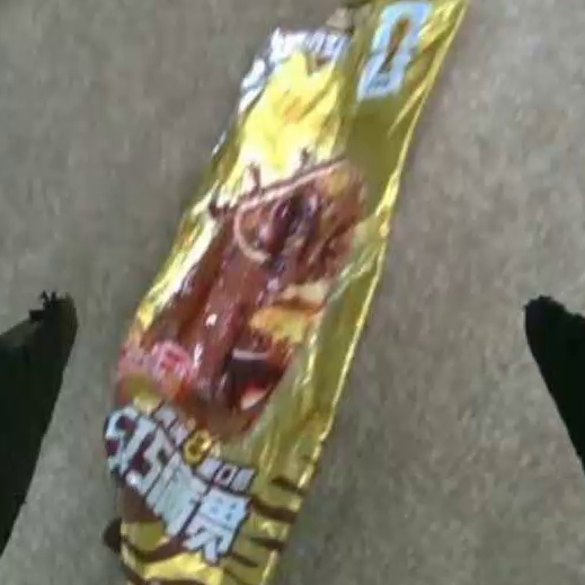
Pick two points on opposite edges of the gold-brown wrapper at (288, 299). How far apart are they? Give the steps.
True size ≈ 6.9 cm
Endpoints: (167, 260), (362, 324)
Size in the image = √((362 − 167)² + (324 − 260)²) = 205 px
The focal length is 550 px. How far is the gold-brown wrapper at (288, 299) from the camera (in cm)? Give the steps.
Distance from the camera = focal length × true size ÷ size in the image = 550 × 6.9 ÷ 205 = 18.5 cm
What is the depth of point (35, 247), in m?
0.202
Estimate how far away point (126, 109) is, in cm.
21.8
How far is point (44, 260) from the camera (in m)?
0.201
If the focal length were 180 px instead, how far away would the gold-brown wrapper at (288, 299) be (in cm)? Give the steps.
Distance from the camera = focal length × true size ÷ size in the image = 180 × 6.9 ÷ 205 = 6.1 cm
